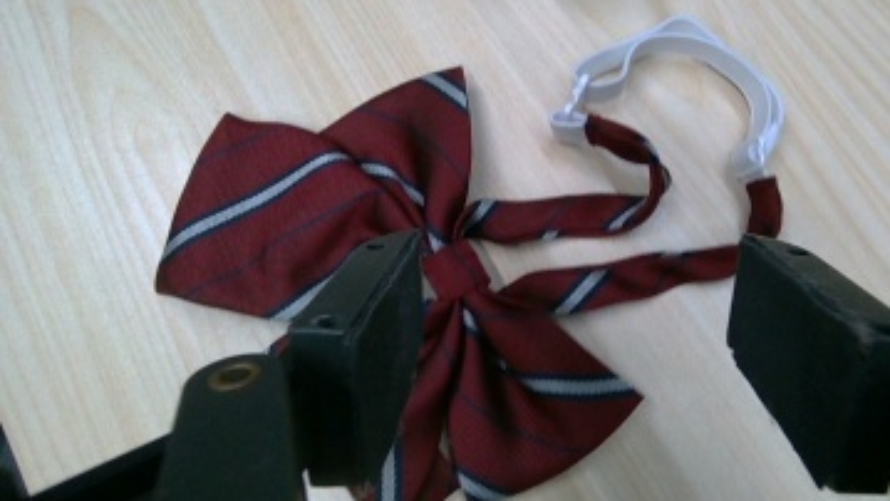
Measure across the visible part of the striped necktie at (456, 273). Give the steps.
Real span ~ 12.7 cm
Edge pixels: (323, 130), (607, 435)
Apparent span = sqrt((607 - 323)**2 + (435 - 130)**2) = 417 px
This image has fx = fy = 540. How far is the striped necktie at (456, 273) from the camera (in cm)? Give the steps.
Depth = focal length * real span / apparent span = 540 * 12.7 / 417 = 16.4 cm
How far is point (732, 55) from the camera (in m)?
0.18
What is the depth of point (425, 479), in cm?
15.2
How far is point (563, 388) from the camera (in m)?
0.15
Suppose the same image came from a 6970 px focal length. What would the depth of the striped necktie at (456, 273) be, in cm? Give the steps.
Depth = focal length * real span / apparent span = 6970 * 12.7 / 417 = 212.3 cm
